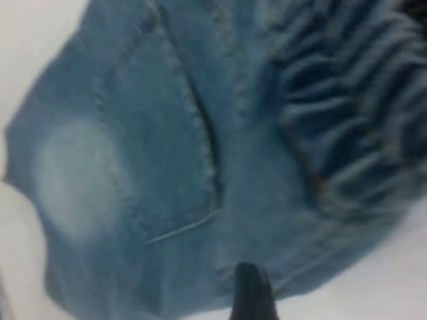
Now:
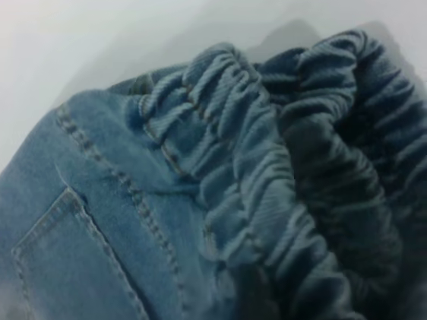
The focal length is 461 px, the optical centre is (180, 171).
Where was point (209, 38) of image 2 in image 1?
out of view
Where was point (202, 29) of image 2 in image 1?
out of view
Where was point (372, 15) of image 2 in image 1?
out of view
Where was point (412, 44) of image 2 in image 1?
out of view
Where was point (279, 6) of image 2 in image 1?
out of view
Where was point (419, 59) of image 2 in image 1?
out of view
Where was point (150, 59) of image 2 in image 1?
out of view
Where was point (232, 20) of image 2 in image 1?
out of view
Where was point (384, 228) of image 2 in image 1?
out of view
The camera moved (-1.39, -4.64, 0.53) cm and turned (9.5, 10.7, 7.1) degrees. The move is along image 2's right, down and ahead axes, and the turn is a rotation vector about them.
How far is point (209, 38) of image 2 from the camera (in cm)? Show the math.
In image 1: out of view, so can't triangulate
Estimated depth ≈ 18.7 cm
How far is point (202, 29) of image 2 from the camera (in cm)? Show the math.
In image 1: out of view, so can't triangulate
Estimated depth ≈ 18.9 cm
